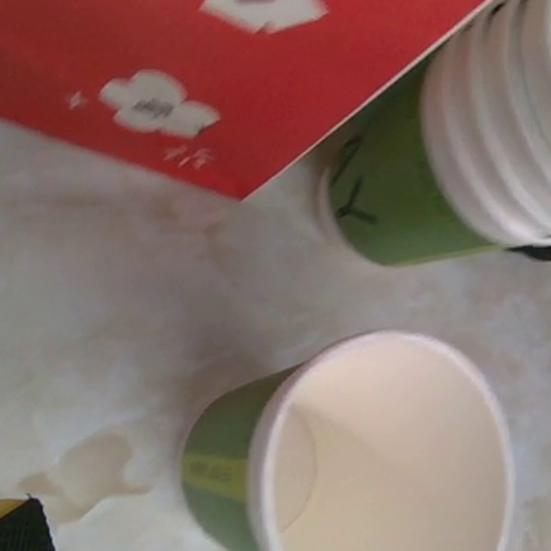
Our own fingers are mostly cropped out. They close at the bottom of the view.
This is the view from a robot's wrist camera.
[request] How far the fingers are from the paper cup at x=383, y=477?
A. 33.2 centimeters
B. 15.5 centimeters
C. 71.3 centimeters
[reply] B
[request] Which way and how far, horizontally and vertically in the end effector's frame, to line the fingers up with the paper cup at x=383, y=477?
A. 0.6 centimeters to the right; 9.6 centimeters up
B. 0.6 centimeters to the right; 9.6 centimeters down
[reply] B
